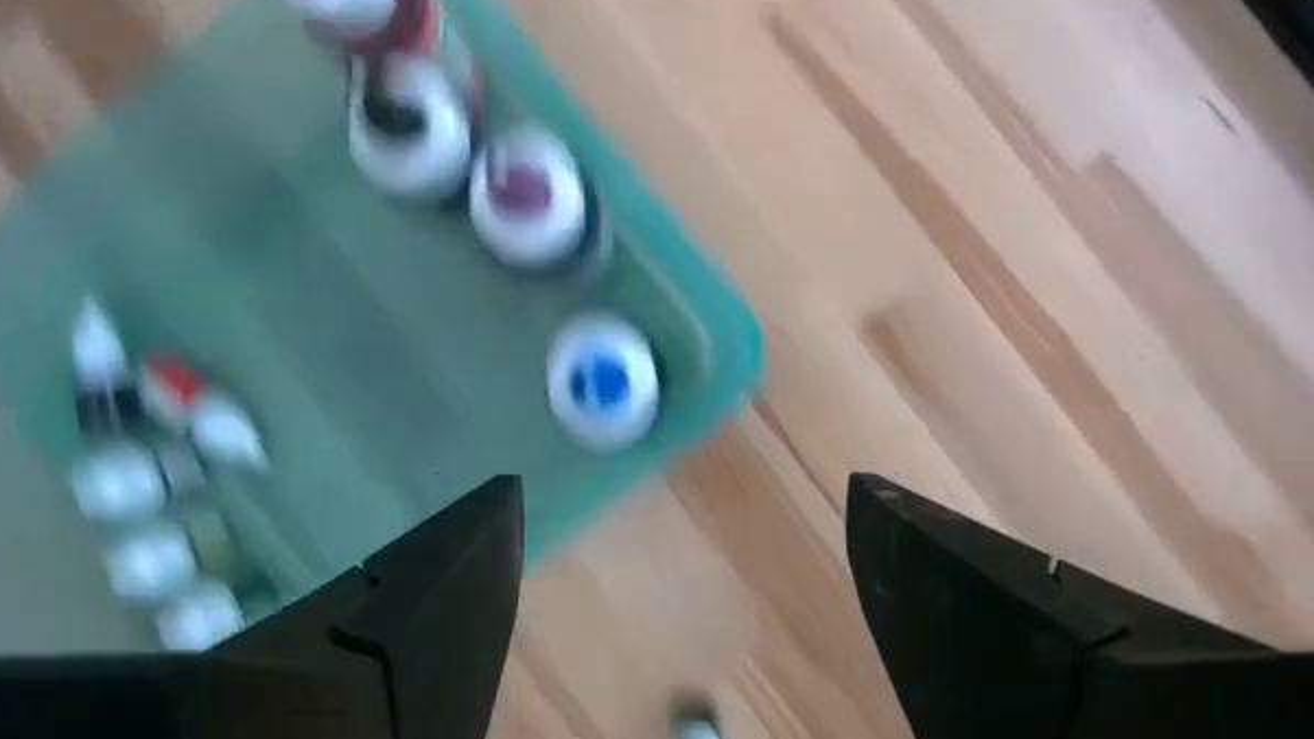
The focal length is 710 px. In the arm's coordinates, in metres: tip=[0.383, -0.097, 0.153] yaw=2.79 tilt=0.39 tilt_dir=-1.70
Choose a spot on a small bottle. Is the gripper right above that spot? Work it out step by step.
Small bottle: at (130, 475)
Spot straight below the gripper: (690, 438)
Gap right in the image ~ -0.192 m
Gap up in the image ~ -0.011 m
Image right, in the arm's axes = (cos(yaw), sin(yaw)) = (cos(2.79), sin(2.79)) = (-0.939, 0.344)
Image up, in the arm's axes = (-sin(yaw), cos(yaw)) = (-0.344, -0.939)
Move = gap right * image right + gap up * image up = -0.192 * (-0.939, 0.344) + (-0.011) * (-0.344, -0.939) = (0.184, -0.056) m
Target = tip + move = (0.383, -0.097) + (0.184, -0.056) = (0.567, -0.153) m
Distance to move = sqrt(0.184**2 + (-0.056)**2) = 0.192 m
Lined up (within 0.02 m)? 0.192 >= 0.02, so no
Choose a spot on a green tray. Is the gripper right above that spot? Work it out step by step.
Green tray: at (200, 213)
Spot straight below the gripper: (690, 438)
Gap right in the image ~ -0.190 m
Gap up in the image ~ 0.088 m
Image right, in the arm's axes = (cos(yaw), sin(yaw)) = (cos(2.79), sin(2.79)) = (-0.939, 0.344)
Image up, in the arm's axes = (-sin(yaw), cos(yaw)) = (-0.344, -0.939)
Move = gap right * image right + gap up * image up = -0.190 * (-0.939, 0.344) + 0.088 * (-0.344, -0.939) = (0.148, -0.148) m
Target = tip + move = (0.383, -0.097) + (0.148, -0.148) = (0.531, -0.245) m
Distance to move = sqrt(0.148**2 + (-0.148)**2) = 0.209 m
Lined up (within 0.02 m)? 0.209 >= 0.02, so no
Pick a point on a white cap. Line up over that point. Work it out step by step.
White cap: at (200, 619)
Spot straight below the gripper: (690, 438)
Gap right in the image ~ -0.167 m
Gap up in the image ~ -0.060 m
Image right, in the arm's axes = (cos(yaw), sin(yaw)) = (cos(2.79), sin(2.79)) = (-0.939, 0.344)
Image up, in the arm's axes = (-sin(yaw), cos(yaw)) = (-0.344, -0.939)
Move = gap right * image right + gap up * image up = -0.167 * (-0.939, 0.344) + (-0.060) * (-0.344, -0.939) = (0.177, -0.001) m
Target = tip + move = (0.383, -0.097) + (0.177, -0.001) = (0.560, -0.098) m
Distance to move = sqrt(0.177**2 + (-0.001)**2) = 0.177 m
Lined up before the move (within 0.02 m)? 0.177 >= 0.02, so no
